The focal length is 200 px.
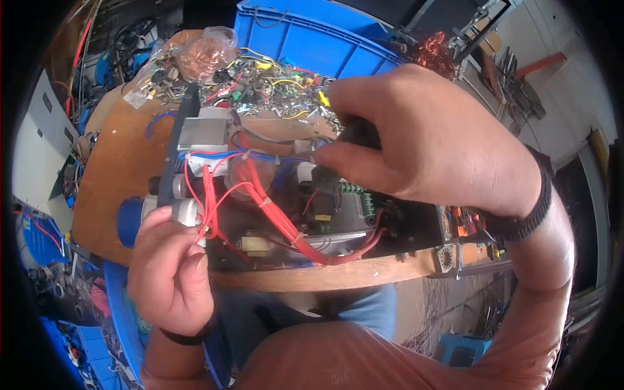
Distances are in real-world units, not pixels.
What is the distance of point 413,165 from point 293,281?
32.1 cm

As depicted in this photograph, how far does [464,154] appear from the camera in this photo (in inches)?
2.73

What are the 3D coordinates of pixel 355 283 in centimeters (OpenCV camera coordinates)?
(7.6, 18.8, 36.9)

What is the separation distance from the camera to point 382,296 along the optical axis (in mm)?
566

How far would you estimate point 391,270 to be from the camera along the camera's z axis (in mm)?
410

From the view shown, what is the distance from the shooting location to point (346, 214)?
272 mm

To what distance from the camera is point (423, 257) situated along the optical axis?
461mm

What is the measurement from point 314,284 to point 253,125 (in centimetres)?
35.6

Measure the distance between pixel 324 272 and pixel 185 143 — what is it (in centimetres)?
31.3

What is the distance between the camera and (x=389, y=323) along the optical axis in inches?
19.30

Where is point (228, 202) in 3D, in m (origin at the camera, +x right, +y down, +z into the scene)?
(-0.140, 0.018, 0.290)

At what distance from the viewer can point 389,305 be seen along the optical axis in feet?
1.789

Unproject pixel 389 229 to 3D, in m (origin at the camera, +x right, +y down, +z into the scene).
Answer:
(0.118, 0.065, 0.314)

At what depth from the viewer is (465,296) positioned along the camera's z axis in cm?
138.9

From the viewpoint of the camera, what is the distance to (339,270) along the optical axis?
369 millimetres
